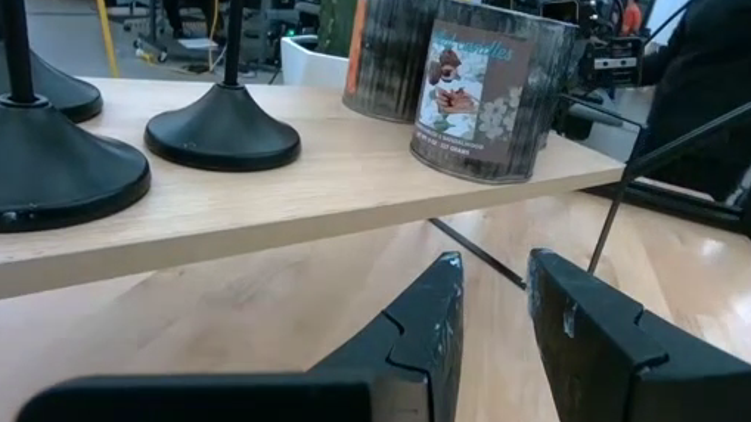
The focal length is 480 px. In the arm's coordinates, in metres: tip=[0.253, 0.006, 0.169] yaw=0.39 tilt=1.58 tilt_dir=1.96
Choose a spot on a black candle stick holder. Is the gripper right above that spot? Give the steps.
Black candle stick holder: at (219, 135)
Where the gripper would land: below the image
Gap right in the image ≈ -0.111 m
Gap up in the image ≈ 0.111 m
Image right, in the arm's axes = (cos(yaw), sin(yaw)) = (cos(0.39), sin(0.39)) = (0.925, 0.380)
Image up, in the arm's axes = (-sin(yaw), cos(yaw)) = (-0.380, 0.925)
Move = gap right * image right + gap up * image up = -0.111 * (0.925, 0.380) + 0.111 * (-0.380, 0.925) = (-0.145, 0.060) m
Goal = tip + move = (0.253, 0.006) + (-0.145, 0.060) = (0.108, 0.066) m
Length of the move = sqrt((-0.145)^2 + 0.060^2) = 0.157 m
Lined up (within 0.02 m)? 0.157 >= 0.02, so no
